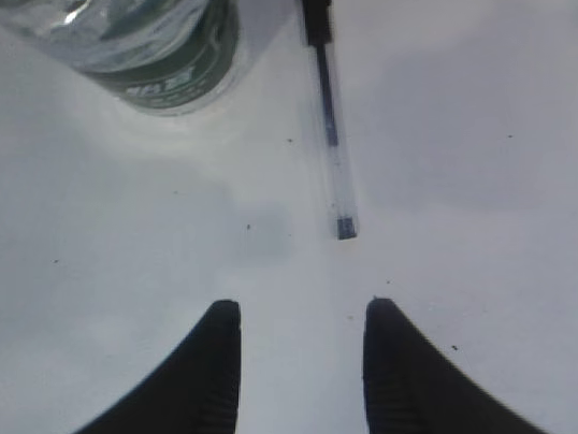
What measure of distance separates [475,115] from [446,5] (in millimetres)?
49

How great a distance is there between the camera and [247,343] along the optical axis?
227mm

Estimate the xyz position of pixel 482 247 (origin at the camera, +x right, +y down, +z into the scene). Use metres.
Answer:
(0.082, 0.013, 0.225)

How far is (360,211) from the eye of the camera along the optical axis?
0.741ft

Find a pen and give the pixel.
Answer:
[329, 119]

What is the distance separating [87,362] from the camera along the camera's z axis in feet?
0.746

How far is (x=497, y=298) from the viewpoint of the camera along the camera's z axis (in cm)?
22.5

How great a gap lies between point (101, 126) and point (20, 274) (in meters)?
0.072

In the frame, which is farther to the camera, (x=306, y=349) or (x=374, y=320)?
(x=306, y=349)

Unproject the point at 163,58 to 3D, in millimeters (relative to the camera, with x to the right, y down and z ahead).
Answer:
(-35, -44, 147)

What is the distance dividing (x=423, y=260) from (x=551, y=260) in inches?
2.11

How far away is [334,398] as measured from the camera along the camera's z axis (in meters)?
0.226

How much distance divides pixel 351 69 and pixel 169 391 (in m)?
0.176

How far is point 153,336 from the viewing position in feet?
0.745

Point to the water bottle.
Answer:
[131,23]

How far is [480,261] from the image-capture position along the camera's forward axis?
225mm

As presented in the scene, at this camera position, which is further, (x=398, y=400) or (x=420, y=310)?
(x=420, y=310)

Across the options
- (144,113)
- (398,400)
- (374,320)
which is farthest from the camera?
(144,113)

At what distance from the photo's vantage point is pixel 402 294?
22.6 cm
